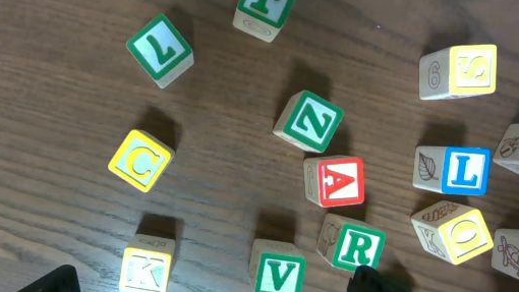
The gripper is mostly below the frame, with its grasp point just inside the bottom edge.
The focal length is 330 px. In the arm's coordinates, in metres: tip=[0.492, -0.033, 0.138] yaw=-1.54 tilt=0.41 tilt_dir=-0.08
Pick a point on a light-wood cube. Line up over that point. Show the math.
Light-wood cube: pixel (455, 237)
Spot straight below the gripper: (200, 205)
Error right in the picture ≈ 0.166 m
Error up in the picture ≈ -0.015 m
Picture right, in the arm's axes = (cos(yaw), sin(yaw)) = (cos(-1.54), sin(-1.54)) = (0.031, -1.000)
Picture up, in the arm's axes = (-sin(yaw), cos(yaw)) = (1.000, 0.031)
Move = error right * picture right + error up * picture up = 0.166 * (0.031, -1.000) + (-0.015) * (1.000, 0.031) = (-0.010, -0.166) m
Target = tip + move = (0.492, -0.033) + (-0.010, -0.166) = (0.482, -0.199) m
Distance to move = sqrt((-0.010)^2 + (-0.166)^2) = 0.166 m
Already lined up (within 0.02 m)? 0.166 >= 0.02, so no
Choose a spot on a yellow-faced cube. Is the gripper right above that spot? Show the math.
Yellow-faced cube: pixel (142, 157)
Spot straight below the gripper: (200, 205)
Error right in the picture ≈ -0.037 m
Error up in the picture ≈ 0.035 m
Picture right, in the arm's axes = (cos(yaw), sin(yaw)) = (cos(-1.54), sin(-1.54)) = (0.031, -1.000)
Picture up, in the arm's axes = (-sin(yaw), cos(yaw)) = (1.000, 0.031)
Move = error right * picture right + error up * picture up = -0.037 * (0.031, -1.000) + 0.035 * (1.000, 0.031) = (0.034, 0.038) m
Target = tip + move = (0.492, -0.033) + (0.034, 0.038) = (0.526, 0.005) m
Distance to move = sqrt(0.034^2 + 0.038^2) = 0.051 m
Lined up (within 0.02 m)? 0.051 >= 0.02, so no
